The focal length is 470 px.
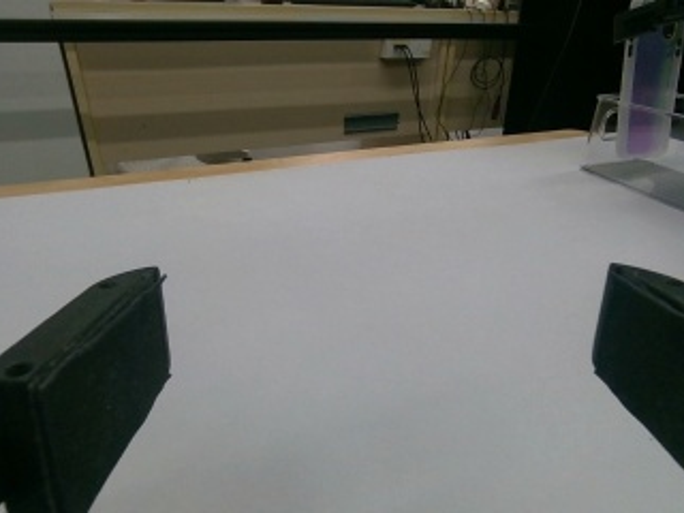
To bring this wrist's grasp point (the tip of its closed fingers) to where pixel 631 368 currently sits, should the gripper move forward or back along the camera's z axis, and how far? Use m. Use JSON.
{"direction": "back", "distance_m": 0.026}

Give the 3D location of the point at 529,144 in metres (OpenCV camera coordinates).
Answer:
(0.226, -0.136, 0.565)

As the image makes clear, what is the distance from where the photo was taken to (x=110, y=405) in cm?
7.1

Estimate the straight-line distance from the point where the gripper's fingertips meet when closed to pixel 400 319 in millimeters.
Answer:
138

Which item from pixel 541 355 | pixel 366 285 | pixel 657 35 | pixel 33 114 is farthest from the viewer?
pixel 33 114

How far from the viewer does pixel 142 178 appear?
0.47 meters

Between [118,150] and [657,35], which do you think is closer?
[657,35]

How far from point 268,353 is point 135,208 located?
8.12 inches

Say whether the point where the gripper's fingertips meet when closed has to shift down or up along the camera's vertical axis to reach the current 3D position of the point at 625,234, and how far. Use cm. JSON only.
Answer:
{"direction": "up", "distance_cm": 2.4}

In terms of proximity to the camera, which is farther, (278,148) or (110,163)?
(278,148)

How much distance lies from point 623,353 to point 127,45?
1.44 meters

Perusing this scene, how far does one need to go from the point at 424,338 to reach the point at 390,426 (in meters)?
0.06

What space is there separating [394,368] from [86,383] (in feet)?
0.54

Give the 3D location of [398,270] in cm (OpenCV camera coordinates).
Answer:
(3.5, 0.9, 29.2)

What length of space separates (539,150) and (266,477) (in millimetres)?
499

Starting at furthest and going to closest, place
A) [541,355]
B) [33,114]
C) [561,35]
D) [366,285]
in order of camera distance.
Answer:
[561,35], [33,114], [366,285], [541,355]

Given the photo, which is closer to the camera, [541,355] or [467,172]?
[541,355]

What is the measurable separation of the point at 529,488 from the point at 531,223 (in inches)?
9.42

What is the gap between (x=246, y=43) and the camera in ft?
4.45

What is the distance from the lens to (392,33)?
3.925 ft

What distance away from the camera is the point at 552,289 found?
27.8 centimetres

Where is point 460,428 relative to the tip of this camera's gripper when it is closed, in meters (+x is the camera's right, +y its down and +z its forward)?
(0.040, 0.061, 0.071)

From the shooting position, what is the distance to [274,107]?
148.1cm

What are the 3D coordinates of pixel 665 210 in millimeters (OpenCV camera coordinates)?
(273, -39, 394)

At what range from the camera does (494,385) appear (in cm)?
20.7

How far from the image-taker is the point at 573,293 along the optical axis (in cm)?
27.6

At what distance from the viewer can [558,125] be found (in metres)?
1.43
